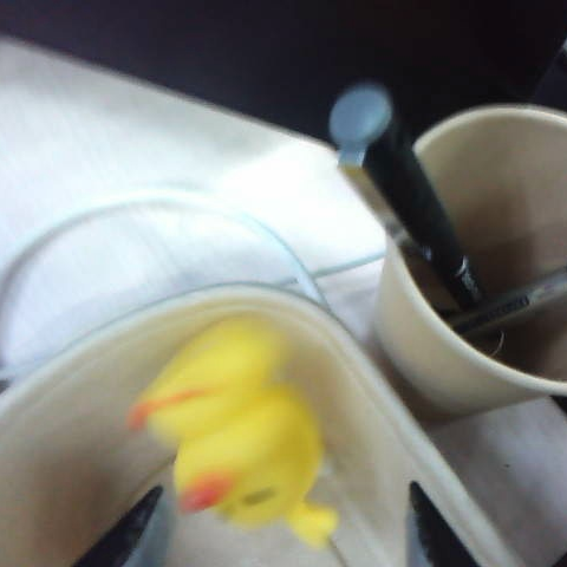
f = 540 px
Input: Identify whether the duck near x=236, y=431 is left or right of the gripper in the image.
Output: left
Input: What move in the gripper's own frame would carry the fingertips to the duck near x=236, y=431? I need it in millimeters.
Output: left 22 mm / down 33 mm / forward 44 mm
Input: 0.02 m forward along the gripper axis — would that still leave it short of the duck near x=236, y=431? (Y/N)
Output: Y
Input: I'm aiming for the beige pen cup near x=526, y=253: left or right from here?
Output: right
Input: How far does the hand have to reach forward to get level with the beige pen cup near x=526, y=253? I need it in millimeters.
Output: 84 mm
